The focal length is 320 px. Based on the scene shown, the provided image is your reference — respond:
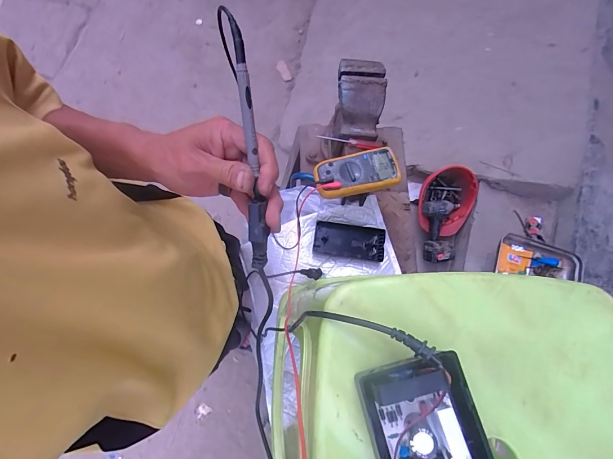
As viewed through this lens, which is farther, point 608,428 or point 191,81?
point 191,81

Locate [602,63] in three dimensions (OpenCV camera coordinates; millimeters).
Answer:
(1143, -642, 1234)

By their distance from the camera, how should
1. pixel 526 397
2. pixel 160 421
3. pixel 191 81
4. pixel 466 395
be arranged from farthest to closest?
pixel 191 81 > pixel 160 421 > pixel 526 397 > pixel 466 395

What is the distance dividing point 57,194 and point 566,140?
1.557m

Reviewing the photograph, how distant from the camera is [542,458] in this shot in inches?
9.93

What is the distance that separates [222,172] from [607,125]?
1.542 metres

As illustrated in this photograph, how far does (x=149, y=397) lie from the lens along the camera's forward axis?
34.7 centimetres

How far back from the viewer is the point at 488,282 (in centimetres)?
29.2

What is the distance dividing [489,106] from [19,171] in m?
1.528

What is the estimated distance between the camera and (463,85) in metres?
1.378

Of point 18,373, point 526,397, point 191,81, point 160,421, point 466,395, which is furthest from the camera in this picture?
point 191,81

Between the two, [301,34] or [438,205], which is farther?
[301,34]

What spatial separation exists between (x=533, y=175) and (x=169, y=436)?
1.739 m

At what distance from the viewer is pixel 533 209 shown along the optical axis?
4.127 ft

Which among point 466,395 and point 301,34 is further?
point 301,34

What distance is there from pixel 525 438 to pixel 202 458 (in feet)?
4.446

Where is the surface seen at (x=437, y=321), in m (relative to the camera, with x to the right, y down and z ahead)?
(0.113, 0.080, 0.277)

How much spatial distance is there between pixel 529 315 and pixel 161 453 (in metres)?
1.463

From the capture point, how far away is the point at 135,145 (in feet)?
1.038

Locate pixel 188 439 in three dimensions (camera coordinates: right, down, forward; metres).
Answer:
(-0.466, 0.829, 1.261)

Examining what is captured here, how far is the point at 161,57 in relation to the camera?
1636mm

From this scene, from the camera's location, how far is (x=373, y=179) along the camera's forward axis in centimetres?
65.6

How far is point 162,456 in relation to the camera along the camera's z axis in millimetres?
1239
